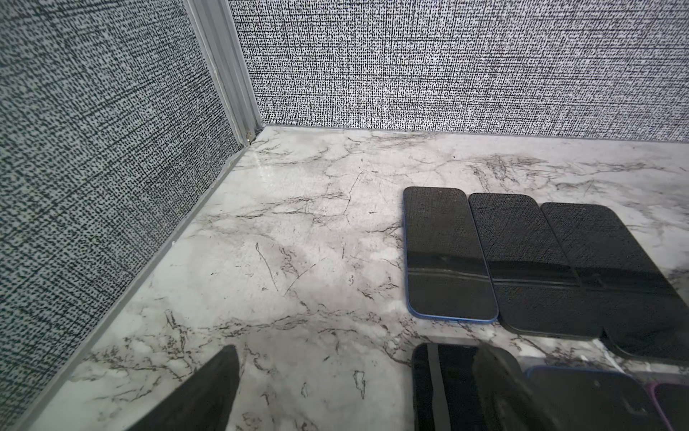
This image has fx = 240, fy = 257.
1. Hey, is the phone at (x=448, y=280) within 200 millimetres of your fingertips right now?
Yes
